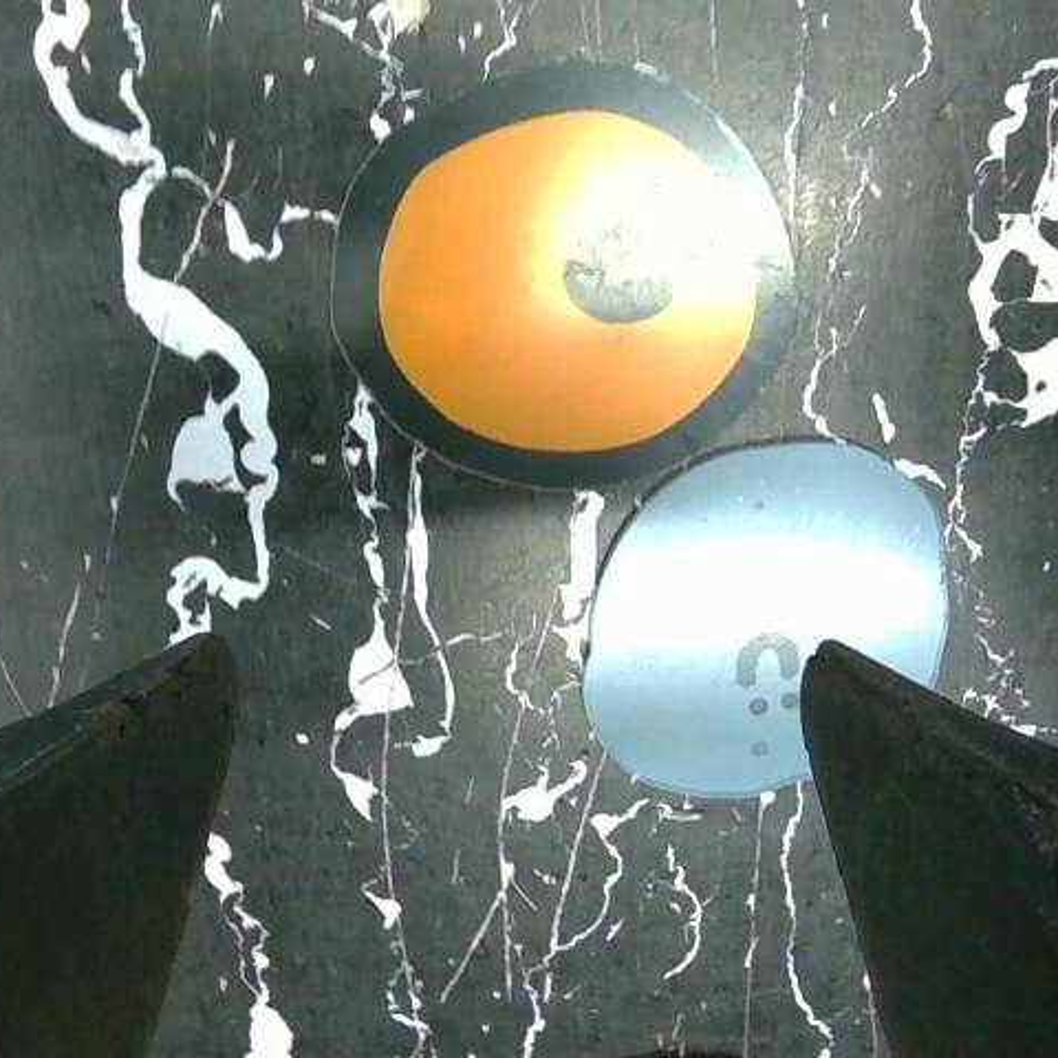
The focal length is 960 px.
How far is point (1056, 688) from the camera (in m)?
0.226
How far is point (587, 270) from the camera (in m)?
0.189
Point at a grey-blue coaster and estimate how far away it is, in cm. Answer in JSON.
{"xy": [779, 552], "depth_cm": 21.0}
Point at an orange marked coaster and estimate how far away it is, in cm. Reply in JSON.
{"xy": [565, 303], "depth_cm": 19.0}
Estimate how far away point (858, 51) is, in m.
0.179
